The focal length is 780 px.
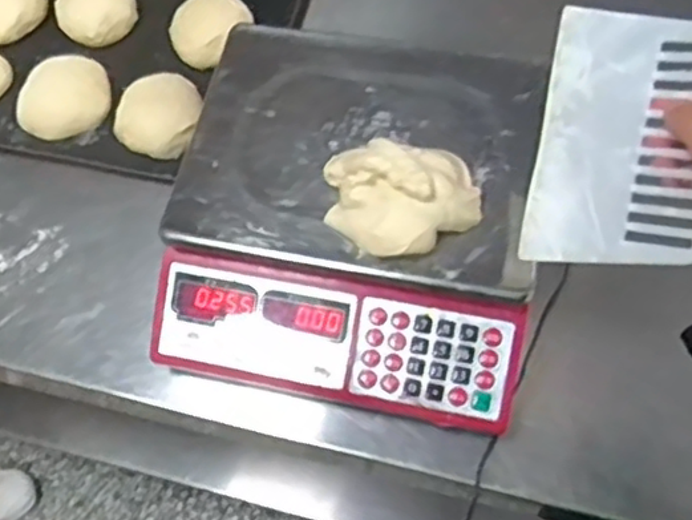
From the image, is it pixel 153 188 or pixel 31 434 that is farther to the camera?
pixel 31 434

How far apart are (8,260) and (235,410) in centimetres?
26.9

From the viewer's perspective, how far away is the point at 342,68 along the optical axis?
678mm

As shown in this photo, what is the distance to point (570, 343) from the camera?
655mm

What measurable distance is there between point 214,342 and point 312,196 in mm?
145

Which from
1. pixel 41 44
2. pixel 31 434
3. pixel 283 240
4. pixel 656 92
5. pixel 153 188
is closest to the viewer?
pixel 656 92

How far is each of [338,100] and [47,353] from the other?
34.0cm

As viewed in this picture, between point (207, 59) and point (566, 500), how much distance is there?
53.8 centimetres

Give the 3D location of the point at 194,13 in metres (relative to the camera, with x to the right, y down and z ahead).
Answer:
(-0.157, -0.254, 0.811)

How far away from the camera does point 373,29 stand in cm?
88.8

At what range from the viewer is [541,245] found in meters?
0.543

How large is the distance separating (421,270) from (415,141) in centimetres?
11.6

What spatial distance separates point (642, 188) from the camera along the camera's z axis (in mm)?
515

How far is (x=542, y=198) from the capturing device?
0.544 metres

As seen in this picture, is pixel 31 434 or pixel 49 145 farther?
pixel 31 434

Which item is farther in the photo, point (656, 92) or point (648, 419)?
point (648, 419)

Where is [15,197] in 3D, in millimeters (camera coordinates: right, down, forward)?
(-326, -62, 762)

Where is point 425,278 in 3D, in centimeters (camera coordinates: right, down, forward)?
(6.0, 1.4, 59.2)

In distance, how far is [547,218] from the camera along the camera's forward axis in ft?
1.768

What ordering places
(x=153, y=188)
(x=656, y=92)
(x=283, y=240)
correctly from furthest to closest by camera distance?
(x=153, y=188)
(x=283, y=240)
(x=656, y=92)

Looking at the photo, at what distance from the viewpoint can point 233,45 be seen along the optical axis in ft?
2.273

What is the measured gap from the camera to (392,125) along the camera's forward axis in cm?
65.5

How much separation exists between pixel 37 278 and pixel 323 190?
0.297 metres
